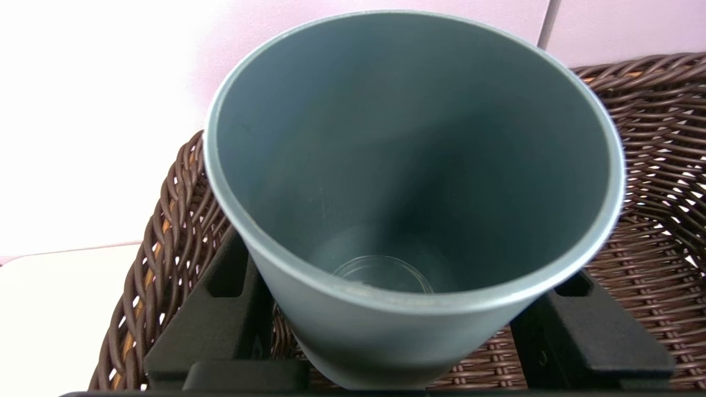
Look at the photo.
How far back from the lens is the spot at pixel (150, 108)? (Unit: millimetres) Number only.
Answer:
188
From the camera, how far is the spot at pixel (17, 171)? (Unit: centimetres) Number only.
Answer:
21.7
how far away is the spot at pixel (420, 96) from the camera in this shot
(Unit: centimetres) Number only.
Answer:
10.0
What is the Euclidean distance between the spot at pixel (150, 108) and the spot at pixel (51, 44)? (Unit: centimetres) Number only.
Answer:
4.6
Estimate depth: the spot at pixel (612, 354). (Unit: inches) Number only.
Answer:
2.7
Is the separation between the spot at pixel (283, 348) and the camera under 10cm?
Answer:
no
